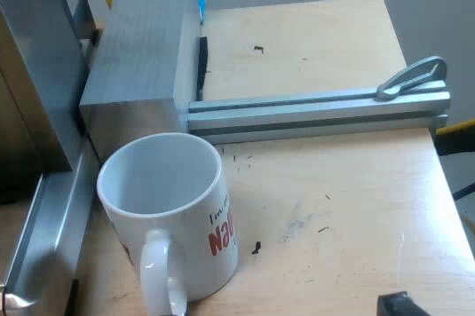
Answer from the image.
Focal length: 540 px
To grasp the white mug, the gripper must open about 7.6 cm.
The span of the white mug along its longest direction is 12.1 cm.
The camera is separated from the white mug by 40.9 cm.
